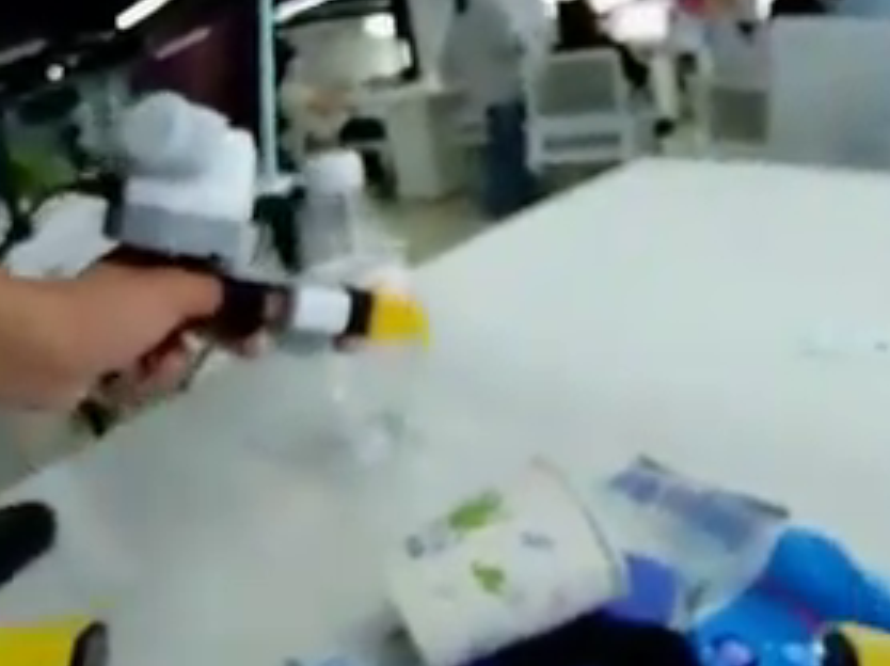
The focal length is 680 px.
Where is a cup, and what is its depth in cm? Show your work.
Pixel: (501, 558)
Endpoints: (398, 620), (592, 521)
Size in the image = sqrt((592 - 398)**2 + (620 - 521)**2) = 218 px
Real size ~ 8.1 cm
Depth = focal length * real size / size in the image = 680 * 8.1 / 218 = 25.3 cm
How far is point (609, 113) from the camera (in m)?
2.816
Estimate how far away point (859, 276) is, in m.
0.552
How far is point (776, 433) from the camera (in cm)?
37.9
